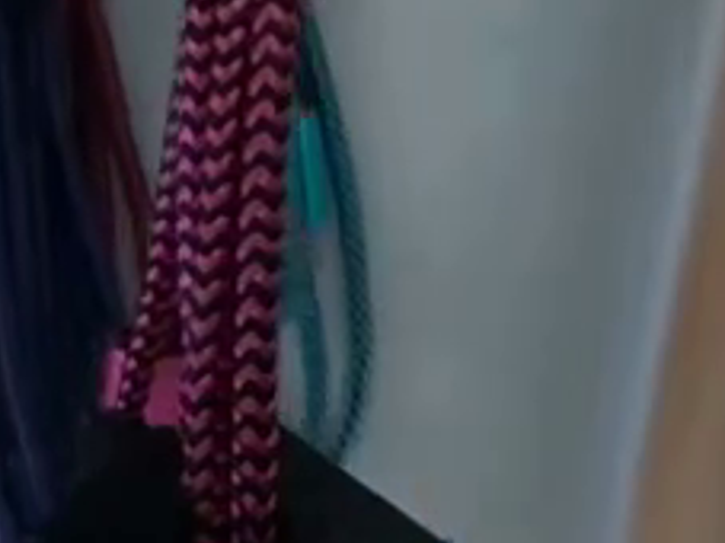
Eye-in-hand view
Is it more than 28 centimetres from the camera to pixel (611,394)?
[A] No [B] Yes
A
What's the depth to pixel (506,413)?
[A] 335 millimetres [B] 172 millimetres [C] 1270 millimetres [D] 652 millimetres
B
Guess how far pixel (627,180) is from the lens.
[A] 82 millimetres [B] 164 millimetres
B
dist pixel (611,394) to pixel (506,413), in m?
0.016 metres
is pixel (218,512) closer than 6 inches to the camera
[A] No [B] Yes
B
